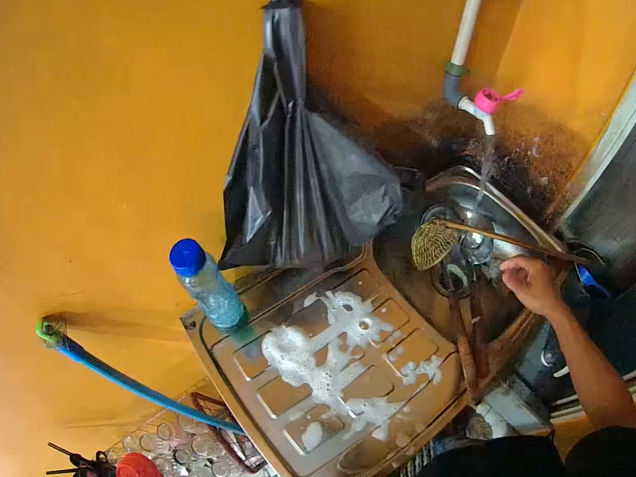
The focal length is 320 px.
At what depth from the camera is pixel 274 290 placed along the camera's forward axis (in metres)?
0.591

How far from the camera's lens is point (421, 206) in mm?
697

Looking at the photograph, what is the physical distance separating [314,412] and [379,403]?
0.099m

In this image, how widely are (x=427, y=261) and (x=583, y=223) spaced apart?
1540 mm

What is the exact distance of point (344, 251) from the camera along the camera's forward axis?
1.702ft

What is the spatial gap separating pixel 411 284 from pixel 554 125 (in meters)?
0.476

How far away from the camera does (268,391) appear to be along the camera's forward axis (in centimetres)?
43.8

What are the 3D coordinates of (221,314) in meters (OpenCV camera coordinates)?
(-0.139, 0.105, 0.421)

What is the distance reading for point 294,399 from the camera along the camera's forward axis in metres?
0.429

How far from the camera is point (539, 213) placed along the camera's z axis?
610 millimetres

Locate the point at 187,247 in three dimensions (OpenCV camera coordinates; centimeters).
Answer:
(-14.9, 1.0, 33.5)

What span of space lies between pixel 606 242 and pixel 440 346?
1.461 meters

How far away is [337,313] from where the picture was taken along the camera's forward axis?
0.507 meters

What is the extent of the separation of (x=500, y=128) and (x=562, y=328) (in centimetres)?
47.6

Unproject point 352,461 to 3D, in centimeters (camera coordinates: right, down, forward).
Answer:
(3.9, 32.2, 36.9)

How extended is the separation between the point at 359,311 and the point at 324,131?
30.5 centimetres

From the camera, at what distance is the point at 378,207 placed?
38.2 cm

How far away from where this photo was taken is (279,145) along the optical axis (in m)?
0.328
